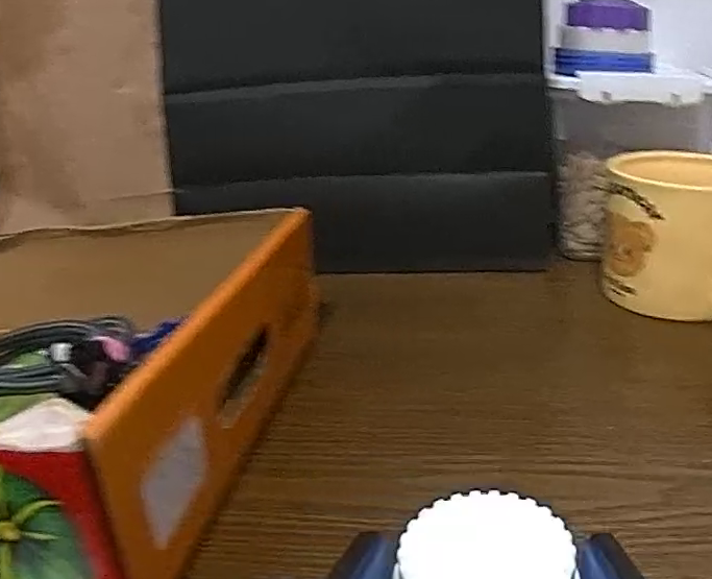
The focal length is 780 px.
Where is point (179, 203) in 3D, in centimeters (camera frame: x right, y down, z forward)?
(-12.2, -5.9, 52.4)

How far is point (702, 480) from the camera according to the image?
25.9cm

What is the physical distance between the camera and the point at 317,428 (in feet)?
1.068

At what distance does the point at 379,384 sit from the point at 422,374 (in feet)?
0.070

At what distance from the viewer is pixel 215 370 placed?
0.270m

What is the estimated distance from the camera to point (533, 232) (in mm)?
473

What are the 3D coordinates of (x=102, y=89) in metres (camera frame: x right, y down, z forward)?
(-0.195, -0.153, 0.555)

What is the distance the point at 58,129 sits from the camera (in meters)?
0.574

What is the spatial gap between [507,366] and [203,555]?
0.174 m

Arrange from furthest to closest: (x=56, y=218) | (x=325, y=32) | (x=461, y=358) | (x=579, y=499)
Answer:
(x=56, y=218), (x=325, y=32), (x=461, y=358), (x=579, y=499)

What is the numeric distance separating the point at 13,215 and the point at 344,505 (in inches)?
18.63

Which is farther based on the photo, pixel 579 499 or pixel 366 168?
pixel 366 168

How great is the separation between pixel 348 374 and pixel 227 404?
9.1 cm

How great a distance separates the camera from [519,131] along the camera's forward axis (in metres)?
0.455

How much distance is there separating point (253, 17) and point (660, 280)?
0.970 ft

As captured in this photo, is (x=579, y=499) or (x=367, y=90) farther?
(x=367, y=90)

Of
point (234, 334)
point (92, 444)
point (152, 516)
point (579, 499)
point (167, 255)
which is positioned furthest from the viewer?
point (167, 255)

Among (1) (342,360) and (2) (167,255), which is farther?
(2) (167,255)

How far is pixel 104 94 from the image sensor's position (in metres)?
0.555

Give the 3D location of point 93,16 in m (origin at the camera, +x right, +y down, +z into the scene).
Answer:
(-0.206, -0.209, 0.545)

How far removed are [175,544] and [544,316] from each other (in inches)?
9.74

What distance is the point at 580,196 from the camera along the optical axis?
0.474 metres

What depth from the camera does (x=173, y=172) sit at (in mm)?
517
